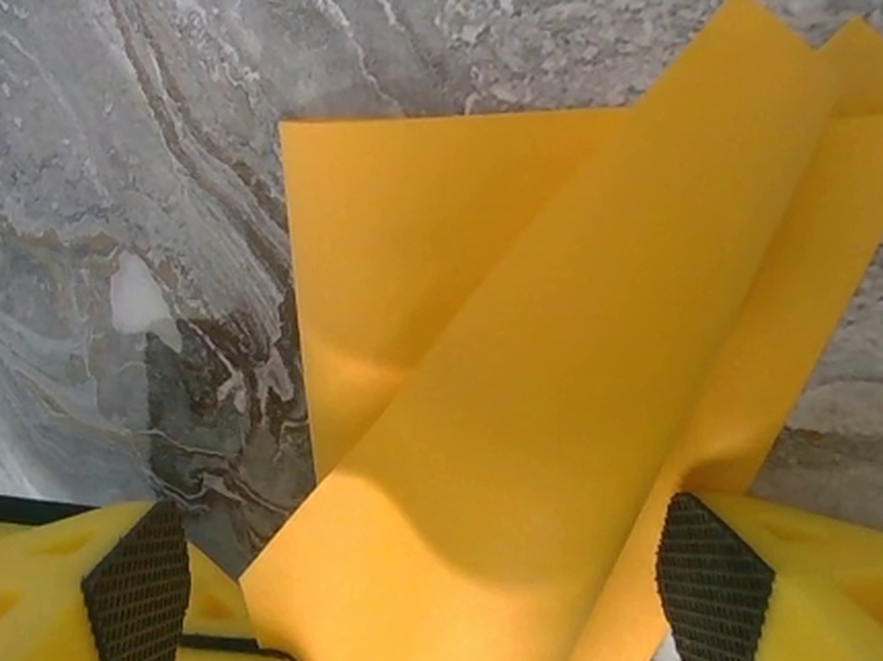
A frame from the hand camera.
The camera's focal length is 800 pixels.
Does the extended centerline of the gripper come within 1.8 cm of the curled orange sheet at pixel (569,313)? (yes/no)
Answer:
No
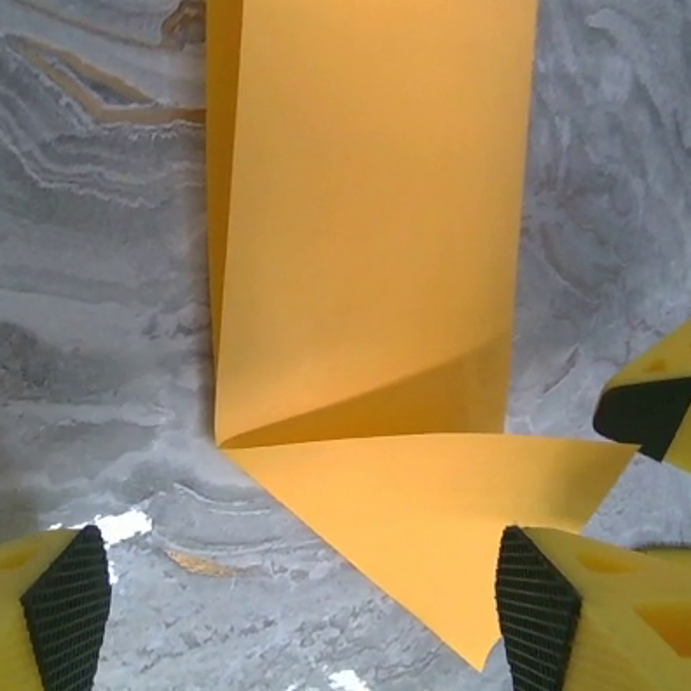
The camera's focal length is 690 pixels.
Does the extended centerline of the gripper come within 4 cm of the paper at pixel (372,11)? (yes/no)
Answer:
No
